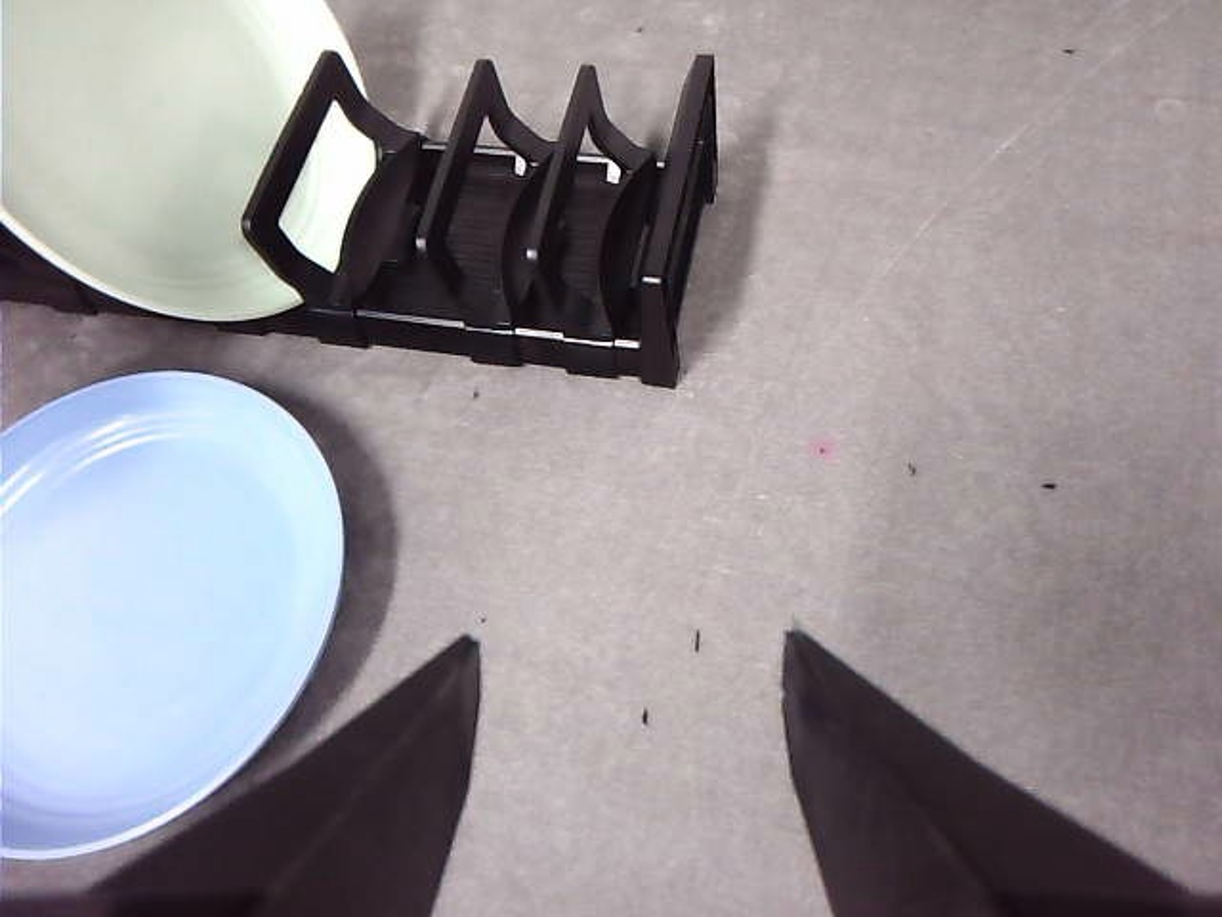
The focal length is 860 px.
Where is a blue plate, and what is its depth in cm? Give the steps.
Location: (172, 526)
Edges: (171, 373), (171, 818)
Span in pixels = 818 - 373 = 445 px
Actual span ≈ 18.4 cm
Distance = focal length * actual span / span in pixels = 860 * 18.4 / 445 = 35.6 cm
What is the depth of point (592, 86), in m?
0.378
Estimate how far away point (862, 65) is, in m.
0.456
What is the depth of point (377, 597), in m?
0.361
